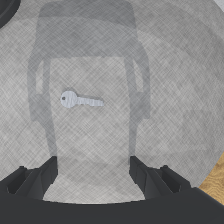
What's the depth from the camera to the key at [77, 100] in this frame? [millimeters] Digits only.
137
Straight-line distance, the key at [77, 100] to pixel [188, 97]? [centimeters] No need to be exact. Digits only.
14
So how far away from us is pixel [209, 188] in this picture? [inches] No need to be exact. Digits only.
14
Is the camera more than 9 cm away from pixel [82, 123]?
Yes.
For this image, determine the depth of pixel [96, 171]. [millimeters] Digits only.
145
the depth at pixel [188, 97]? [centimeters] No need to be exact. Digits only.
16
